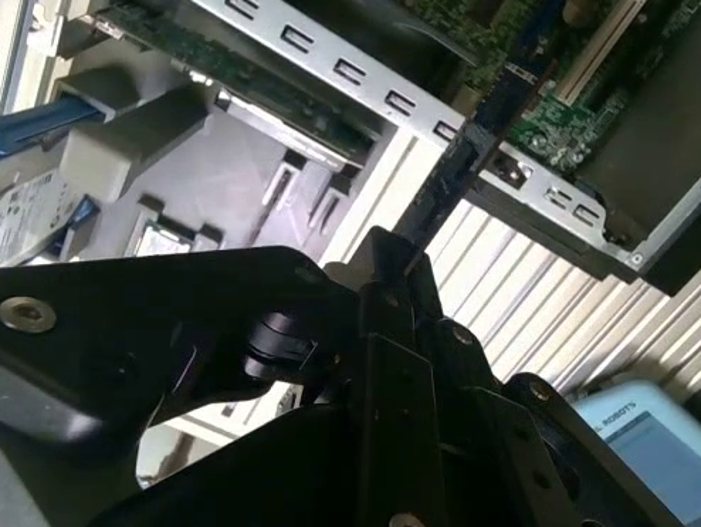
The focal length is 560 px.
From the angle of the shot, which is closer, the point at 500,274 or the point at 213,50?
the point at 213,50

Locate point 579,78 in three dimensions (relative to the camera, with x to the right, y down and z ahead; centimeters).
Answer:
(14.3, -11.5, 34.7)

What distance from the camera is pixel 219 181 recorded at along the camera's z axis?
1.329ft

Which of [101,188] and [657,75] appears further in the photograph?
[657,75]

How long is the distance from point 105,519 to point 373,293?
0.230 feet

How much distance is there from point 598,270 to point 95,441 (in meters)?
0.259

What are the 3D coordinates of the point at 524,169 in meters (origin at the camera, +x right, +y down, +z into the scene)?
(0.070, -0.037, 0.223)

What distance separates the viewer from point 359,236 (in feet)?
1.399

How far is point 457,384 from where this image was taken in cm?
10.4

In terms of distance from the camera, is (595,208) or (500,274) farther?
(500,274)

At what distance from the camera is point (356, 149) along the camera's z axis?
13.13 inches

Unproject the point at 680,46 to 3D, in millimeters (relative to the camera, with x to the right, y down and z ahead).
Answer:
(202, -133, 338)

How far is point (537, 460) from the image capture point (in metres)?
0.082

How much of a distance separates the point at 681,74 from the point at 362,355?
1.072 feet

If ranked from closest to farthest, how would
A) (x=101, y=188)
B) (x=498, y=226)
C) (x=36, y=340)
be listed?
1. (x=36, y=340)
2. (x=101, y=188)
3. (x=498, y=226)

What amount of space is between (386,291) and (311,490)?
2.21 inches

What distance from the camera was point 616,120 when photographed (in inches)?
14.38

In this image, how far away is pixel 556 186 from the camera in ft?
0.738

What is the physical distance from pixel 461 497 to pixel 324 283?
5.0cm

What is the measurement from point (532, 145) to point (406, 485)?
0.347 metres

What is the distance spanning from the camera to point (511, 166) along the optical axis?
0.732ft

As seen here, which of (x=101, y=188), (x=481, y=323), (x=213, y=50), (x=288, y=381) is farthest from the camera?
(x=481, y=323)

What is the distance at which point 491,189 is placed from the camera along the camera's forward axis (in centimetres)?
25.5
